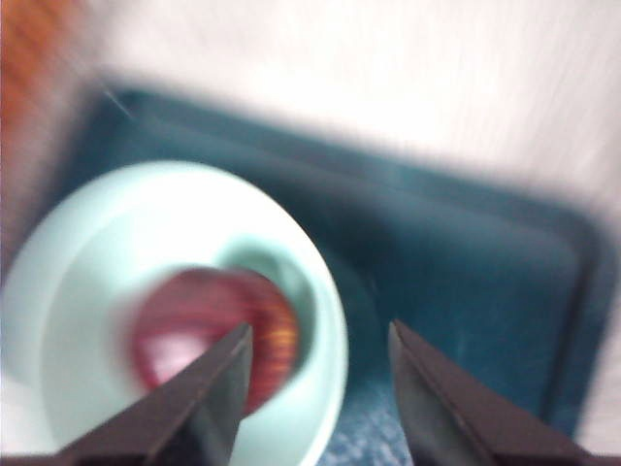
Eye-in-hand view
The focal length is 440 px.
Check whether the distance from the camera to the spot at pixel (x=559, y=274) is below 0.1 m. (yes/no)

No.

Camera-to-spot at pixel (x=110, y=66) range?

Approximately 0.246 m.

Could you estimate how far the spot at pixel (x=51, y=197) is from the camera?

Approximately 0.235 m.

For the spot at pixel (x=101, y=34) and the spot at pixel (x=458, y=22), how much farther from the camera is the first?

Approximately 0.044 m.

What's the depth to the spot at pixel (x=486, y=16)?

Approximately 0.204 m.

